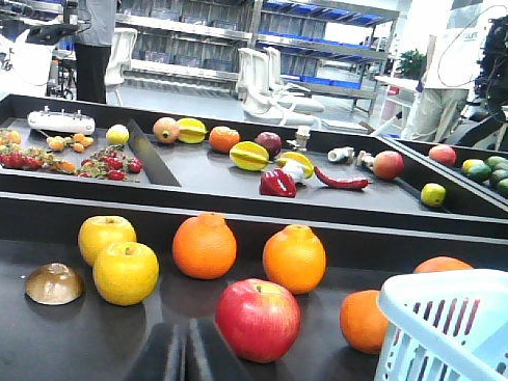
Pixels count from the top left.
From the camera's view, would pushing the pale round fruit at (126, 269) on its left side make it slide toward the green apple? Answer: yes
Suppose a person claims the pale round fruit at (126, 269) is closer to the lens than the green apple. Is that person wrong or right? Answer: right
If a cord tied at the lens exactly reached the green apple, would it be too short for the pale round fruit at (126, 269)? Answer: no
